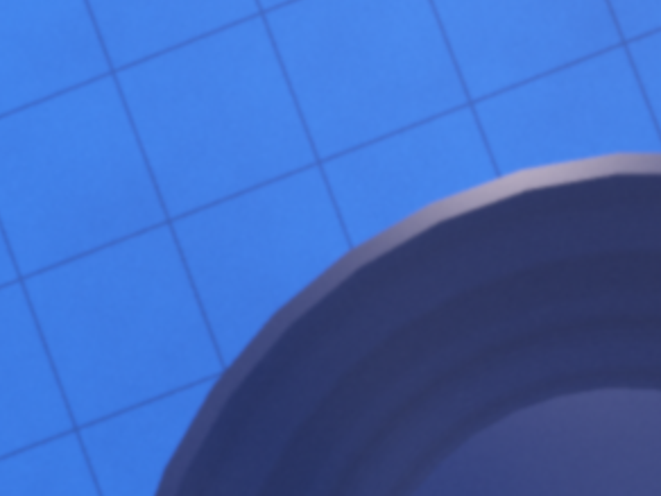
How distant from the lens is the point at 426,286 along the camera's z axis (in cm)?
10.9

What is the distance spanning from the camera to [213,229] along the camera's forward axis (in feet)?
0.439

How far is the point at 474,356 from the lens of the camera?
0.376 feet

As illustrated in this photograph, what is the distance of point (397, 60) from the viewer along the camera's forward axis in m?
0.134

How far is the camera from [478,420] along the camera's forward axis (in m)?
0.118

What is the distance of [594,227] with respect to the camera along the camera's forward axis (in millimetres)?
106

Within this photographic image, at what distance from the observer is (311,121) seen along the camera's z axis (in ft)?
0.442

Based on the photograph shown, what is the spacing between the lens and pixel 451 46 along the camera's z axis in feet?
0.438

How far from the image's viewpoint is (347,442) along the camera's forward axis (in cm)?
11.3
